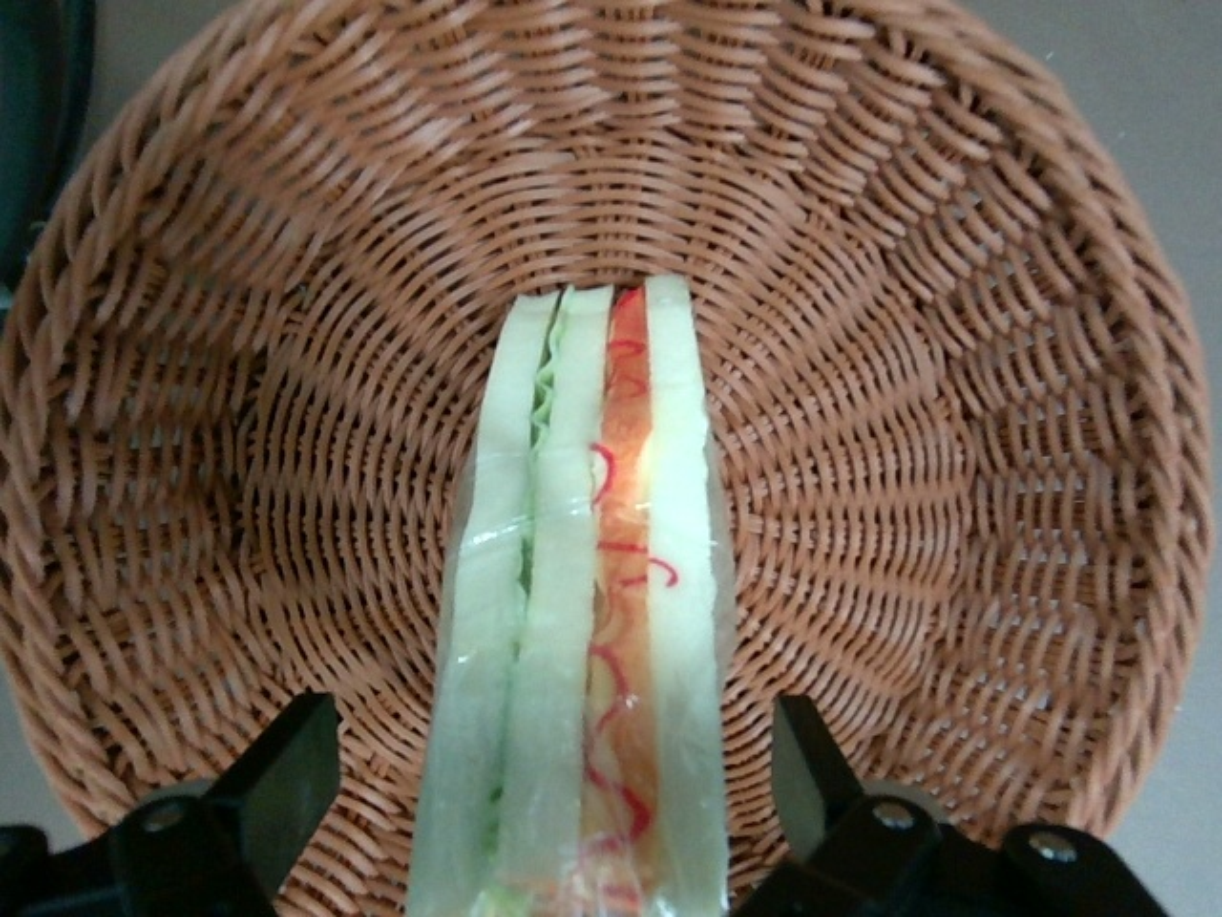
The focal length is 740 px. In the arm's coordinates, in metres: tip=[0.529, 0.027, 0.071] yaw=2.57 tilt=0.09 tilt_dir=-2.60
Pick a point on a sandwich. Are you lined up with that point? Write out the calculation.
Sandwich: pixel (590, 612)
Going straight down, the gripper lands at: (561, 705)
Offset right in the image ≈ 0.007 m
Offset up in the image ≈ 0.028 m
Image right, in the arm's axes = (cos(yaw), sin(yaw)) = (cos(2.57), sin(2.57)) = (-0.841, 0.541)
Image up, in the arm's axes = (-sin(yaw), cos(yaw)) = (-0.541, -0.841)
Move = offset right × image right + offset up × image up = 0.007 × (-0.841, 0.541) + 0.028 × (-0.541, -0.841) = (-0.021, -0.020) m
New position = tip + move = (0.529, 0.027) + (-0.021, -0.020) = (0.508, 0.007) m
Length of the move = √((-0.021)² + (-0.020)²) = 0.029 m
Lined up (within 0.02 m)? 0.029 ≥ 0.02, so no
